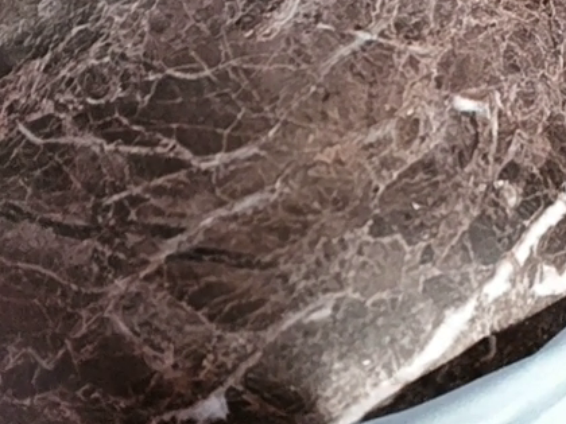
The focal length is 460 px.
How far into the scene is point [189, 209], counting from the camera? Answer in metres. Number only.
0.094

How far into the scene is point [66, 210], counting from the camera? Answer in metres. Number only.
0.089

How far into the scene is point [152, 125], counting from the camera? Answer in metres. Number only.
0.093

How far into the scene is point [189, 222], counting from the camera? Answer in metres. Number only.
0.094

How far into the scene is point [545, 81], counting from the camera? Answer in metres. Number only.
0.113

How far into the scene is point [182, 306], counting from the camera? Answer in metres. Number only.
0.094

